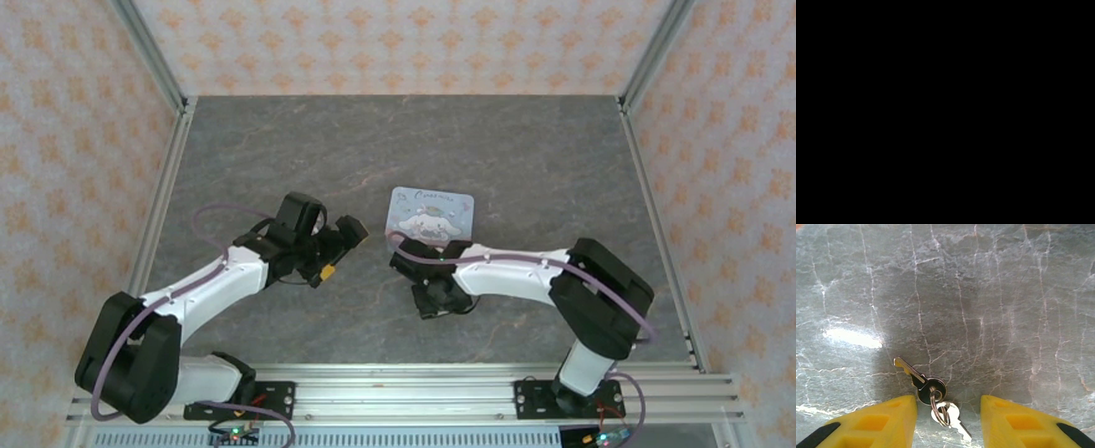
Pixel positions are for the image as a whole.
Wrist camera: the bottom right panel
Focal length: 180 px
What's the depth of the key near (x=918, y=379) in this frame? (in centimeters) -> 8.6
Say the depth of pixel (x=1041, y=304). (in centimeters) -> 7.8
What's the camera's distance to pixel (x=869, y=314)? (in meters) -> 0.078
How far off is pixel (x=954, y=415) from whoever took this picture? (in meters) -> 0.094
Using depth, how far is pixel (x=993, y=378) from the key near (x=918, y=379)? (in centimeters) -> 3.6
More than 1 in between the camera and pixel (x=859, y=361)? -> Yes.
